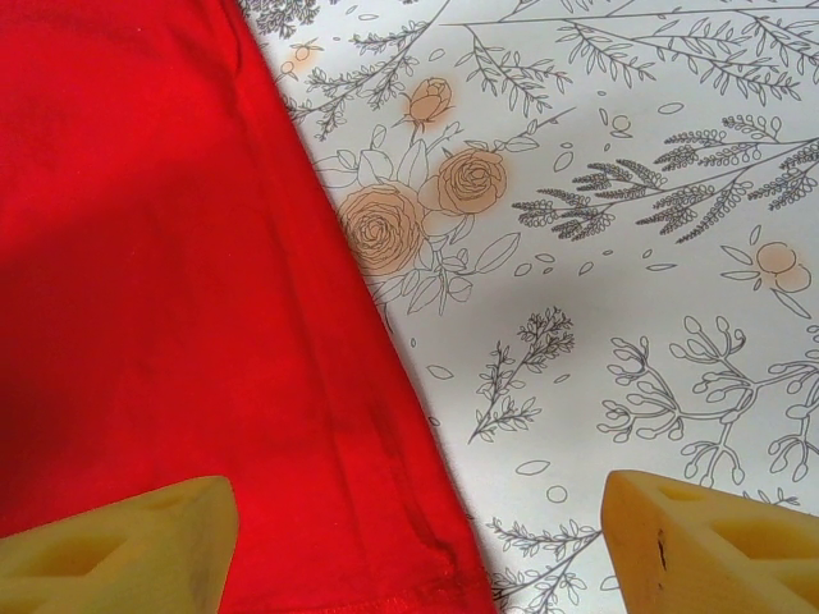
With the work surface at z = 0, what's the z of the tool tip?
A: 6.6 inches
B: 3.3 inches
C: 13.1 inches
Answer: B
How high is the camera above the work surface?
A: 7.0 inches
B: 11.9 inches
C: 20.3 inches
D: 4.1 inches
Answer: A
